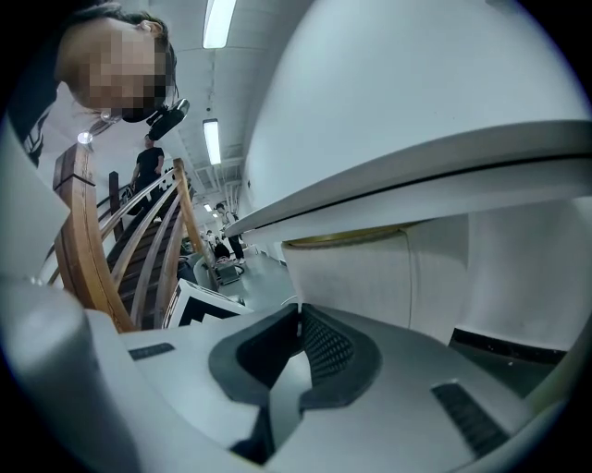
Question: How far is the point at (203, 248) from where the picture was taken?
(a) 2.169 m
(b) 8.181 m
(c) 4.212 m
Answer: a

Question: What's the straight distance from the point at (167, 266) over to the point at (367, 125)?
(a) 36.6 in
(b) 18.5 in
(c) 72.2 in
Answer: c

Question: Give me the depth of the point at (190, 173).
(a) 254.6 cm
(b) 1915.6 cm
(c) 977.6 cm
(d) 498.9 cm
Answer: a

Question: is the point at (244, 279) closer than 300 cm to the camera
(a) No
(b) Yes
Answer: b

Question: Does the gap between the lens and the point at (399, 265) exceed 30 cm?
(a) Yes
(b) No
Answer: b

